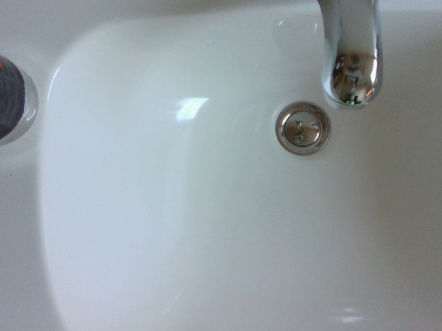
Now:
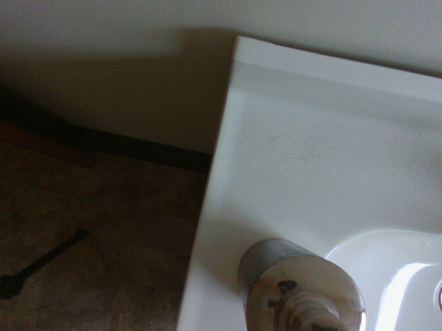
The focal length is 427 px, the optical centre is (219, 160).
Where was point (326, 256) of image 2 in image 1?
[54, 69]
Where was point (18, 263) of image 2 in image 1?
out of view
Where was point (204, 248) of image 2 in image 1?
out of view
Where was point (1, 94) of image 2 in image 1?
out of view
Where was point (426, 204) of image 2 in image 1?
out of view
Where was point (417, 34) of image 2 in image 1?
out of view
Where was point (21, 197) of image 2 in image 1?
out of view
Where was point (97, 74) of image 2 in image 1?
out of view
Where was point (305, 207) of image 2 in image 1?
[20, 19]
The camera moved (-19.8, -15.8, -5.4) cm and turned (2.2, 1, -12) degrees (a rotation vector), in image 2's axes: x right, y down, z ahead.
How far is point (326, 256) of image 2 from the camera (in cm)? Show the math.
In image 1: (54, 69)
Lens distortion: small
Without the rotation = (54, 69) rotated by (-2.2, -1, 12) degrees = (68, 52)
Shift in x = 68 − 326 = -258 px
Pixels from centre = 68 − 219 = -151 px
Depth = (focal length × move right − pixels from centre × move ahead) ÷ shift = (427 × (-19.8) − (-151) × (-5.4)) ÷ (-258) = (-8454.6 − 815.4) ÷ (-258) = -9270 ÷ (-258) = 35.9 cm
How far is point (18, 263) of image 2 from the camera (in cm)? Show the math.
In image 1: out of view, so can't triangulate
Depth by eye ≈ 119.7 cm
